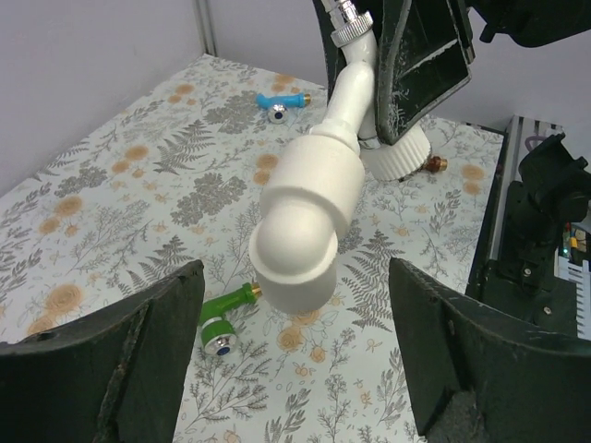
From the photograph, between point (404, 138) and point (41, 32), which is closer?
point (404, 138)

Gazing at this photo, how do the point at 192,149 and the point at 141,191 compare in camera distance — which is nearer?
the point at 141,191

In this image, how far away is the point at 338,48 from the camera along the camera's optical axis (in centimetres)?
20.4

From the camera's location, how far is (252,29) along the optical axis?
2.723 ft

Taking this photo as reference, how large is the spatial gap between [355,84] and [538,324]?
0.42m

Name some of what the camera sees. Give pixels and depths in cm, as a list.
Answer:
- fitting (300, 221): 12.4 cm

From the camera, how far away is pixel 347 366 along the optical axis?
0.42m

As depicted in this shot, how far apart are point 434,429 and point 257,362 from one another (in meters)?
0.35

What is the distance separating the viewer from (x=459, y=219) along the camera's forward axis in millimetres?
556

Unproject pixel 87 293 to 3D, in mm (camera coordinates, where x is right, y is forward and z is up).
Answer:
(-282, 472, -93)

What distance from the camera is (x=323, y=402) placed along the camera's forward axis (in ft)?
1.28

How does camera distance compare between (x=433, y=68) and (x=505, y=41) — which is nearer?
(x=433, y=68)

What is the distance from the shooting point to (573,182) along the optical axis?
0.41 m

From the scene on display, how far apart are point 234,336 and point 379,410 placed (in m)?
0.18

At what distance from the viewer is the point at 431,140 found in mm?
675

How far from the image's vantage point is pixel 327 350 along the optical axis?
1.405 feet

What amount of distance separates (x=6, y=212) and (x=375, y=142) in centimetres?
61.8

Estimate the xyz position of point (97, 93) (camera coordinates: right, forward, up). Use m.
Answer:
(-0.387, 0.680, 0.245)
